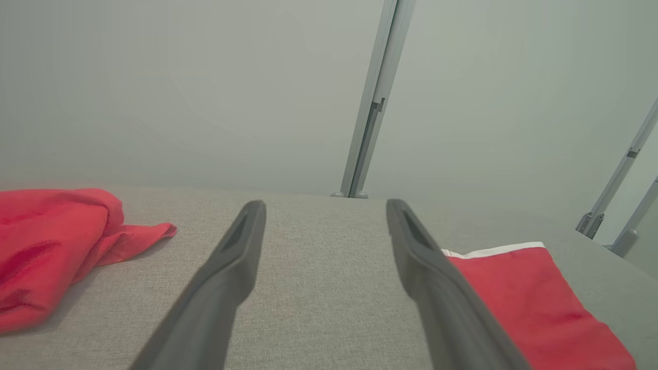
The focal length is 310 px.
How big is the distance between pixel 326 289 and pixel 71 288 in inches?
8.30

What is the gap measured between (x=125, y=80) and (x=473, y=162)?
2.921 ft

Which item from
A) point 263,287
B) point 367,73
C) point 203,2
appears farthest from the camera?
point 367,73

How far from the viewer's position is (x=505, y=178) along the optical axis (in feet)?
3.111

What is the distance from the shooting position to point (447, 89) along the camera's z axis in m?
0.773

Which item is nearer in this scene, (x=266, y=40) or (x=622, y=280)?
(x=622, y=280)

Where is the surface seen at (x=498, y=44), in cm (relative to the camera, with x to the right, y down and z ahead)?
(42.5, -35.1, 74.2)

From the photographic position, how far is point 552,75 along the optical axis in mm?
813

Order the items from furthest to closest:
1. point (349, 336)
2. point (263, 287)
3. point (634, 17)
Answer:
point (634, 17), point (263, 287), point (349, 336)

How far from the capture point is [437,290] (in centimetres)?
7.1

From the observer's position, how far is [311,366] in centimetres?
22.7

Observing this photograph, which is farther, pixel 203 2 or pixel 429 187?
pixel 429 187

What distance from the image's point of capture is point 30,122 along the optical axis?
1.885 ft

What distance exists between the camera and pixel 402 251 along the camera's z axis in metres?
0.087

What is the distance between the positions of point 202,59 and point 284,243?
0.459 metres

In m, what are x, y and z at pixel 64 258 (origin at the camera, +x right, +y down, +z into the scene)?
(-0.191, 0.054, 0.219)

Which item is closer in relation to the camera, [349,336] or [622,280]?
[349,336]

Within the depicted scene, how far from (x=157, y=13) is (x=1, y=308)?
1.790 ft

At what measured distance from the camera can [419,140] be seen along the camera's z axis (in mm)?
826

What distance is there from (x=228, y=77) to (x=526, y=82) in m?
0.770

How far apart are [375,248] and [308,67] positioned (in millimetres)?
454

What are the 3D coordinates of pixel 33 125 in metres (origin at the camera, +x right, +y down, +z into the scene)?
(-0.585, -0.117, 0.579)

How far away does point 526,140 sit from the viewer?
89.7 cm
